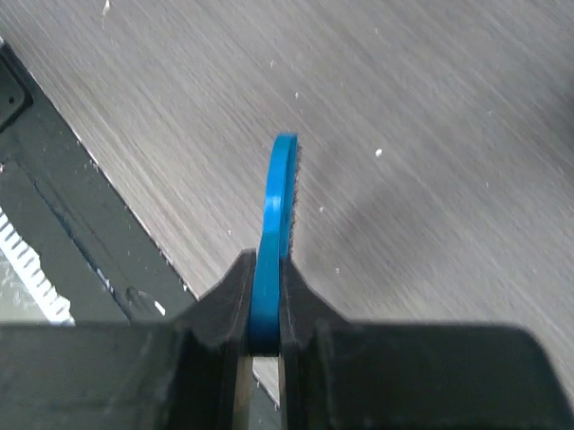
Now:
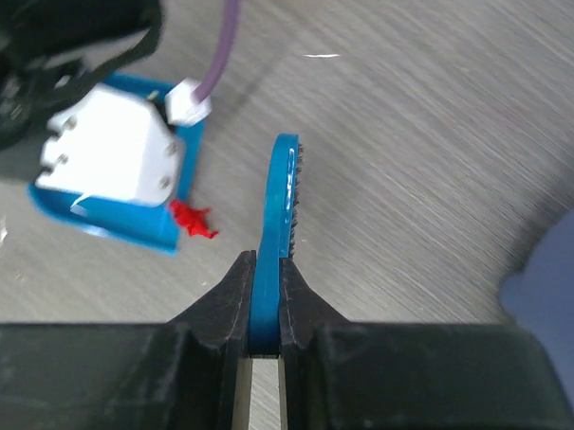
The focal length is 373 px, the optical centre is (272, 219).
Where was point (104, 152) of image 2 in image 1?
out of view
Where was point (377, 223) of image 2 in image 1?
[456, 19]
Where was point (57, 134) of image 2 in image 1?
out of view
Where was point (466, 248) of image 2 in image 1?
[554, 53]
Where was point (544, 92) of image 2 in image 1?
out of view
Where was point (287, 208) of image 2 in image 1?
moved
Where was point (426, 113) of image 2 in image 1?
out of view
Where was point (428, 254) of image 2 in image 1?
[507, 56]
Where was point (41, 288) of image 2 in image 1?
[129, 54]
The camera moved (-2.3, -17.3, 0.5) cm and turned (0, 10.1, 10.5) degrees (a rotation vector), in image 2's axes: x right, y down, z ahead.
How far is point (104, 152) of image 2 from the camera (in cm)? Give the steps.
Same point in image 1: out of view, so can't triangulate
Depth ≈ 20.5 cm
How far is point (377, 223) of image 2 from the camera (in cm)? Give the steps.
Same point in image 1: (456, 19)
Lens distortion: small
With the camera's turn undone = (456, 19) rotated by (0, -10.1, -10.5) degrees = (344, 8)
Shift in y = 8 − 223 = -215 px
Pixels from centre = 8 − 219 = -211 px
Depth = (focal length × move down − pixels from centre × move ahead) ÷ shift = (373 × (-17.3) − (-211) × 0.5) ÷ (-215) = (-6452.9 − (-105.5)) ÷ (-215) = -6347.4 ÷ (-215) = 29.5 cm
